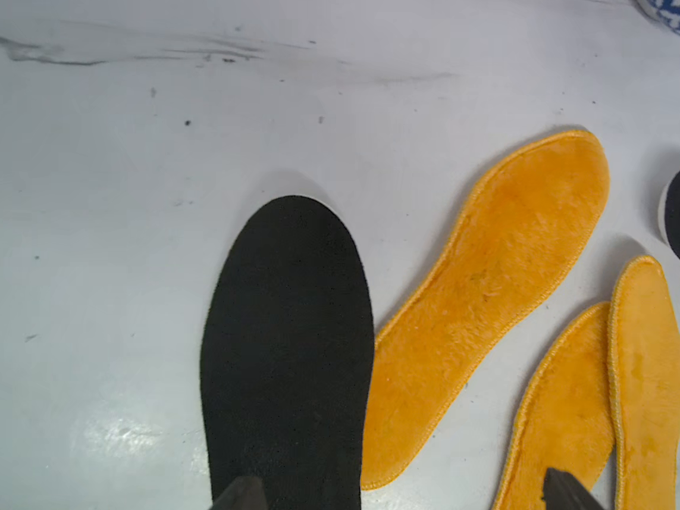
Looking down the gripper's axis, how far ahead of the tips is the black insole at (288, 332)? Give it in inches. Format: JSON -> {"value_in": 3.7}
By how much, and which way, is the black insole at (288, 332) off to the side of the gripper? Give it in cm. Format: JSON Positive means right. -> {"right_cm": -4.9}
